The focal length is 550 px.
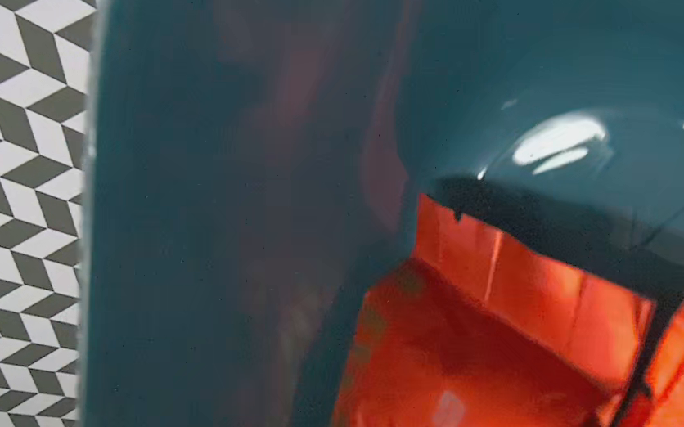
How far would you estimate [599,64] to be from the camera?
0.277 ft

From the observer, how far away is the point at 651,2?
0.072m

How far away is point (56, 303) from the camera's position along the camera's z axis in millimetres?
468

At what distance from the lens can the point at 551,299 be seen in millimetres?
87

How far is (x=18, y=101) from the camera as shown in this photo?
15.30 inches

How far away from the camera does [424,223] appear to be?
0.365ft

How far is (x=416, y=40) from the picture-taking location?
0.085 metres

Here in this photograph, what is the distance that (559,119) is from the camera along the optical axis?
0.306 ft

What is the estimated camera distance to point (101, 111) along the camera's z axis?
7.5cm
